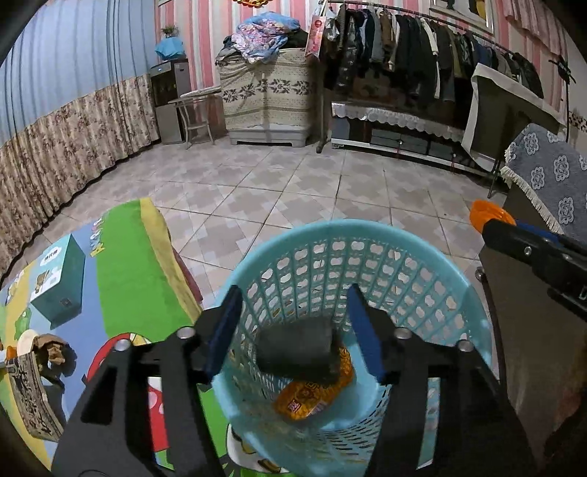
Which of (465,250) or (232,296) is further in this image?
(465,250)

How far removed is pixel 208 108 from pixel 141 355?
8.569 feet

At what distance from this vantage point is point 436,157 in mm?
1595

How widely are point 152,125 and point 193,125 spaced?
684mm

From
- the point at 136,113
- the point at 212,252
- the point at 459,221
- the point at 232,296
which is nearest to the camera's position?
the point at 232,296

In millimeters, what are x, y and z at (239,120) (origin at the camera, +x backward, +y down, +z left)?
(-1791, -998, 473)

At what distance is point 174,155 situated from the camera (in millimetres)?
1935

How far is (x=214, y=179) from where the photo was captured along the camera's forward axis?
4.729 ft

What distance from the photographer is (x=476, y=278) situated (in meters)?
0.762

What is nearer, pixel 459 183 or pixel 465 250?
pixel 465 250

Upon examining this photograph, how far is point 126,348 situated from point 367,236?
246mm

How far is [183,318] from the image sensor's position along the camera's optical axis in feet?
0.606

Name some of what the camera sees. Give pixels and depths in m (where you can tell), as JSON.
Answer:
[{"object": "orange printed snack wrapper", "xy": [312, 396], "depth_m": 0.244}, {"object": "teal cardboard box", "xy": [59, 283]}, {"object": "pale blue perforated plastic basket", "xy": [367, 264], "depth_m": 0.277}]

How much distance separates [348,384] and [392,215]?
967 mm

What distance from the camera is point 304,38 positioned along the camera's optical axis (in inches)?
54.29

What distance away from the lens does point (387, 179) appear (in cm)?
140.5

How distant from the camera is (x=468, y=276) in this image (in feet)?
2.548

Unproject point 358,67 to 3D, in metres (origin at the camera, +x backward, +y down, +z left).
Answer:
(-1.249, -1.185, -0.466)
